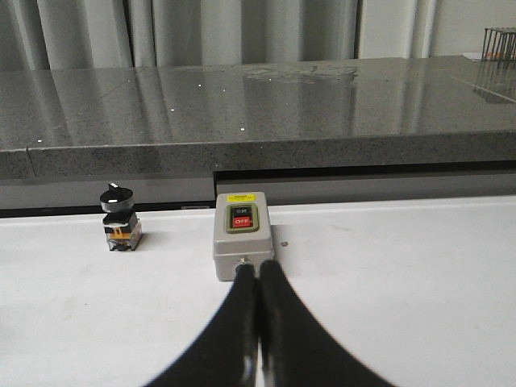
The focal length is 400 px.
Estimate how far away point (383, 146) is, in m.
0.499
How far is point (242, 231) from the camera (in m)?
0.387
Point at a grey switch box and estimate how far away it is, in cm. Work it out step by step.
Position in the image: (243, 237)
Edge pixels: (213, 239), (270, 231)
Apparent size = √((270 - 213)² + (239 - 231)²) = 58 px
Real size ≈ 5.6 cm
Depth = focal length · real size / apparent size = 400 · 5.6 / 58 = 38.6 cm
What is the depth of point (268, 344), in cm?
8.6
